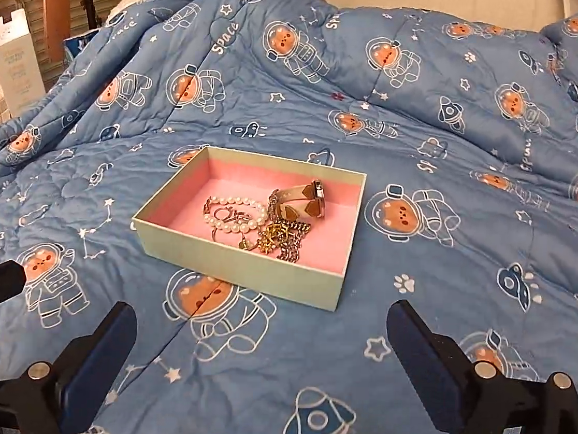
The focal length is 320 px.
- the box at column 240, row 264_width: 210mm.
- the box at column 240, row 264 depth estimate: 258mm.
